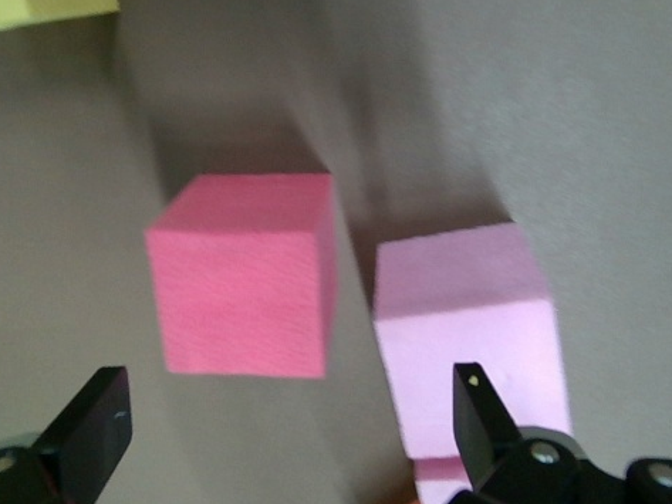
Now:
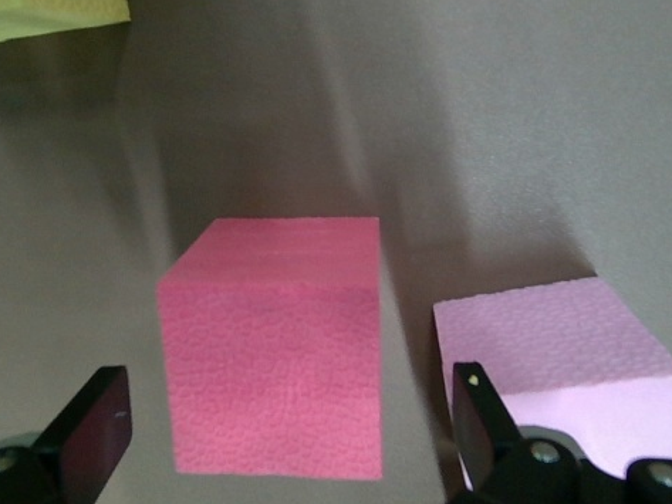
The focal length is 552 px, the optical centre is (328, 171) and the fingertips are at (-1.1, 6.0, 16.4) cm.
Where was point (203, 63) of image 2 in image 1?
[181, 45]
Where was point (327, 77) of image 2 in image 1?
[287, 58]
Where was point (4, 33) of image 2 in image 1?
[14, 25]
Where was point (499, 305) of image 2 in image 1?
[430, 246]
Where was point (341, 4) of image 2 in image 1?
out of view
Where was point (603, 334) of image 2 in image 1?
[502, 269]
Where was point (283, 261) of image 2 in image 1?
[246, 213]
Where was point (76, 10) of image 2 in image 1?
[71, 8]
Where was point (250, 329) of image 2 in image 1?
[220, 266]
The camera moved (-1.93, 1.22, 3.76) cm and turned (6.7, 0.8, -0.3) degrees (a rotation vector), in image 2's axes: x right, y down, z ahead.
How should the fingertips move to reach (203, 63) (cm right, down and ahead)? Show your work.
In image 1: (181, 45)
Lens distortion: small
Corrected for the turn = (181, 45) rotated by (-6.7, -0.8, 0.3) degrees = (176, 110)
Shift in y = 110 - 63 = 47 px
Pixels from centre = 110 - 171 = -61 px
Depth = (focal length × move down - pixels from centre × move ahead) / shift = (552 × 1.22 - (-61) × 3.76) / 47 = (673.44 - (-229.36)) / 47 = 902.8 / 47 = 19.2 cm
Right of the camera = (x - centre x) × depth / focal length = (203 - 328) × 19.2 / 552 = -4.3 cm
Down from the camera = (y - centre y) × depth / focal length = (63 - 171) × 19.2 / 552 = -3.8 cm
Offset = (right, down, depth) - fingertips = (-4.3, -3.8, 19.2) - (-1.1, 6.0, 16.4) = (-3.2, -9.8, 2.8) cm
Between the fingers? no
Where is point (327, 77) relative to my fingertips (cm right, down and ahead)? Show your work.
In image 1: (287, 58)
Lens distortion: small
Corrected for the turn = (287, 58) rotated by (-6.7, -0.8, 0.3) degrees = (280, 124)
Shift in x = 280 - 327 = -47 px
Pixels from centre = 280 - 328 = -48 px
Depth = (focal length × move right - pixels from centre × move ahead) / shift = (552 × (-1.93) - (-48) × 3.76) / (-47) = (-1065.36 - (-180.48)) / (-47) = -884.88 / (-47) = 18.8 cm
Right of the camera = (x - centre x) × depth / focal length = (327 - 328) × 18.8 / 552 = 0.0 cm
Down from the camera = (y - centre y) × depth / focal length = (77 - 171) × 18.8 / 552 = -3.2 cm
Offset = (right, down, depth) - fingertips = (0.0, -3.2, 18.8) - (-1.1, 6.0, 16.4) = (1.1, -9.2, 2.4) cm
Between the fingers? no
